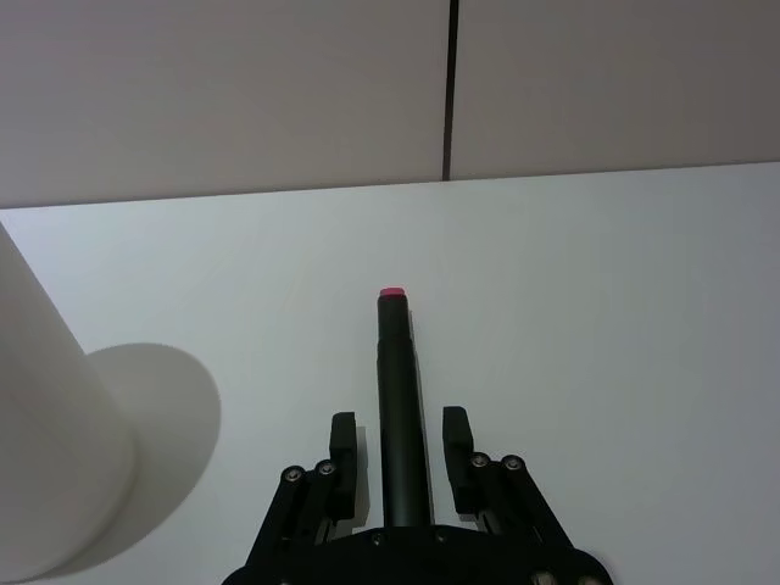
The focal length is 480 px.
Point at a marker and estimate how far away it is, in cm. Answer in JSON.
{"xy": [405, 469], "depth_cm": 15.2}
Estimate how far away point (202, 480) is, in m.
0.18
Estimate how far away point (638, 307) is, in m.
0.22
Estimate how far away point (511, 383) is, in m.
0.20
